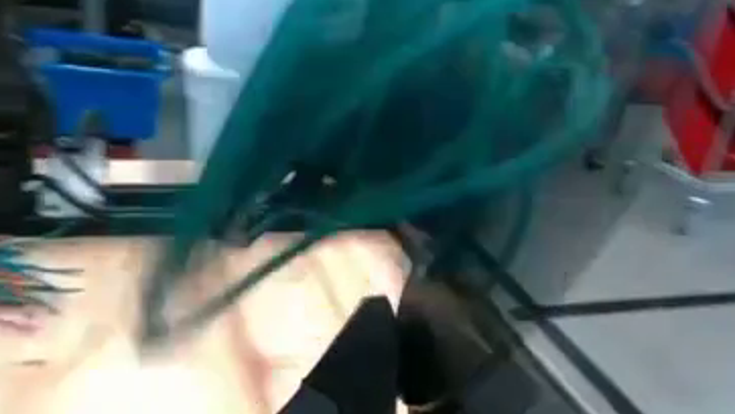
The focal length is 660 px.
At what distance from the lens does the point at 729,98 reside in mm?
2728

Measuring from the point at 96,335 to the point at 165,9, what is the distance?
289.2cm

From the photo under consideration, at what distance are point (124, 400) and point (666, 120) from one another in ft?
10.207

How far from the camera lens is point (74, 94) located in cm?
180.6

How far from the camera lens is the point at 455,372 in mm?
79

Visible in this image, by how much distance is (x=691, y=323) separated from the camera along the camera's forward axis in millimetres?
2162

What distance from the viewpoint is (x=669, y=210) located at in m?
3.086

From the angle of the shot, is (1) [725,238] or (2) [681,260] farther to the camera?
(1) [725,238]

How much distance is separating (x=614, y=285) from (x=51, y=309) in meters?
2.163

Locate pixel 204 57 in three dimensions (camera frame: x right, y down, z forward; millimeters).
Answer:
(-478, -433, 1895)

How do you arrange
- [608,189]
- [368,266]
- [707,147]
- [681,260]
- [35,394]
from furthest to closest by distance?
[608,189]
[707,147]
[681,260]
[368,266]
[35,394]

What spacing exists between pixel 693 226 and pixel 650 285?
74.4cm

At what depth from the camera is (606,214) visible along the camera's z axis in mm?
2914

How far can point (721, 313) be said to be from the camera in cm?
226.4

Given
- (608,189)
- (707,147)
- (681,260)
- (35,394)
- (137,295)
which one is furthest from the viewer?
(608,189)

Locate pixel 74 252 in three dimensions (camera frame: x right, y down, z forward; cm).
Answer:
(-25.0, 3.9, 54.6)

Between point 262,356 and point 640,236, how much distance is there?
259.2 centimetres

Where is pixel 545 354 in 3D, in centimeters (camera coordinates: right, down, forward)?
(50.4, 42.1, 188.5)

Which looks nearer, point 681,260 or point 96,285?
point 96,285

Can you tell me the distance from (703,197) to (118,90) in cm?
245.8

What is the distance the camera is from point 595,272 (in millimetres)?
2385

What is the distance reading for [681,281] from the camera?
2.445 m

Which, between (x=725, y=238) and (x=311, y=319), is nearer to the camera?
(x=311, y=319)
